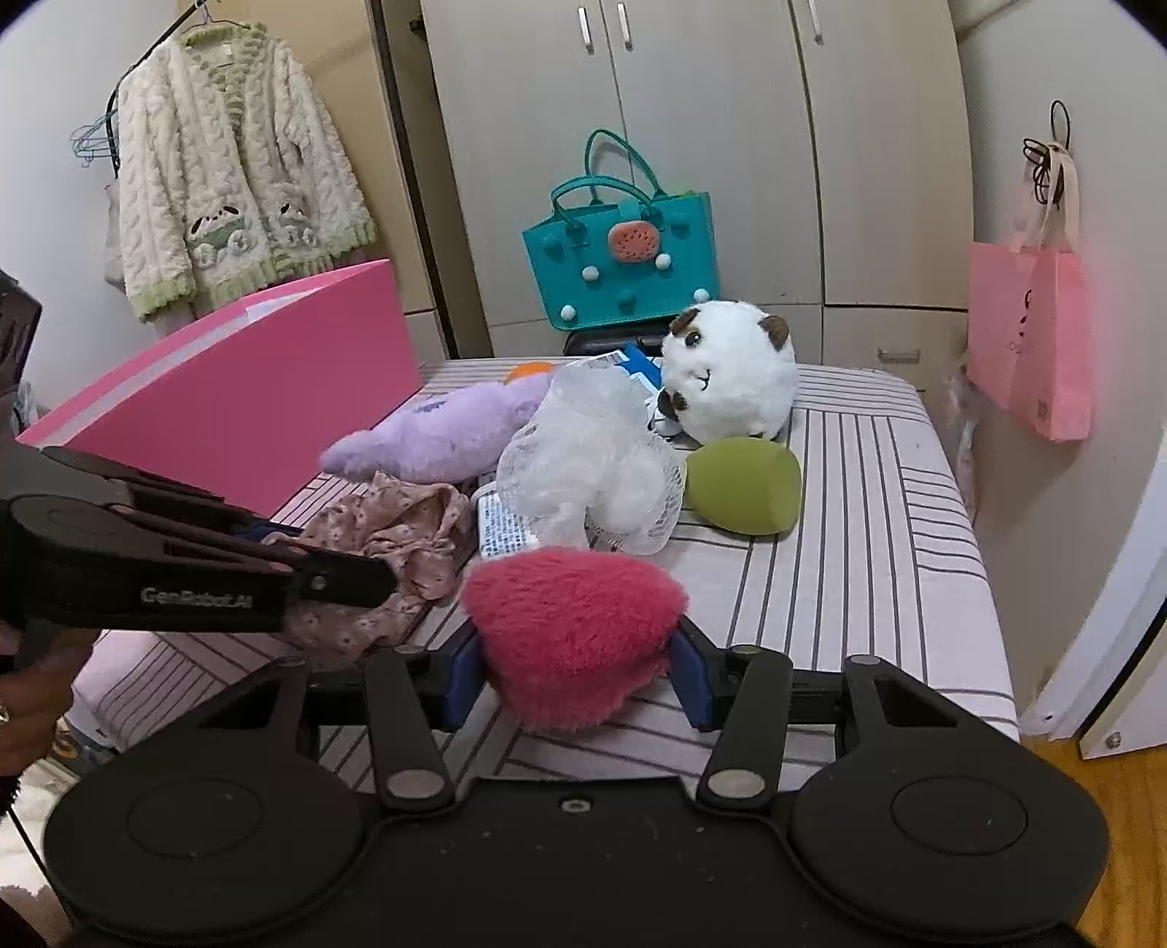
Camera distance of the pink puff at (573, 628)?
Maybe 13.3 centimeters.

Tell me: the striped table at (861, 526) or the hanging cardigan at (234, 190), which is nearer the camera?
Closer: the striped table

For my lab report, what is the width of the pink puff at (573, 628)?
I'd estimate 5.5 centimeters.

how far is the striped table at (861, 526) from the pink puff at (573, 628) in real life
I'd say 14.5 centimeters.

